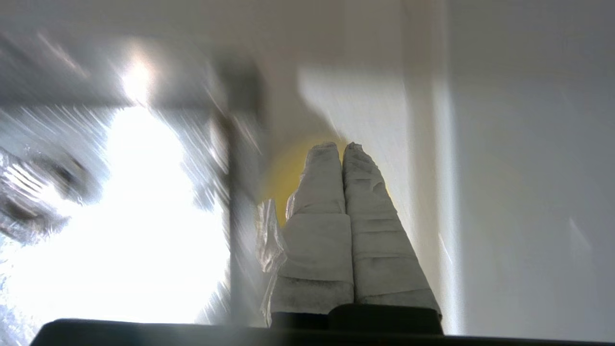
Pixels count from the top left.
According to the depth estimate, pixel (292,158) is 30.6 cm from the camera.
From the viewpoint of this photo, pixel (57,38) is 26.0 cm away.
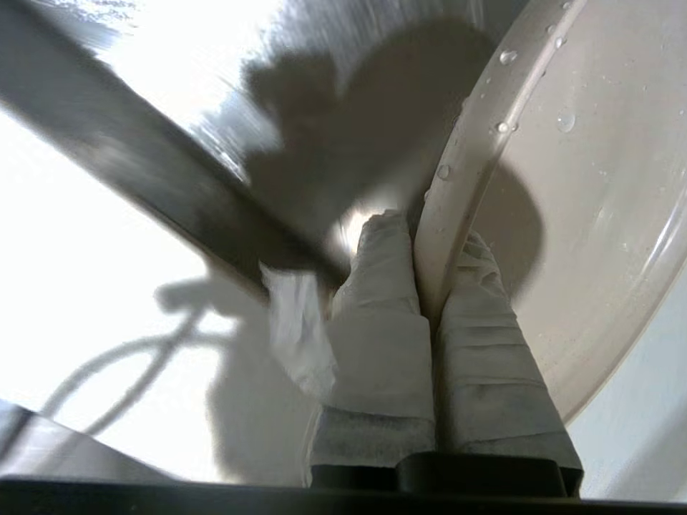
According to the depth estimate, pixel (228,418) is 22.5 cm from the camera.
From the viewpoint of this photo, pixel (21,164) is 17.9 cm away.
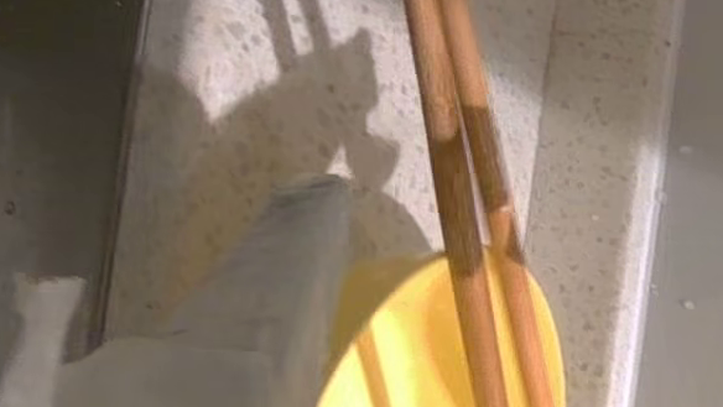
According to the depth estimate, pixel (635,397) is 28.4 cm from the camera.
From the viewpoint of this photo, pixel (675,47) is 28.7 cm away.
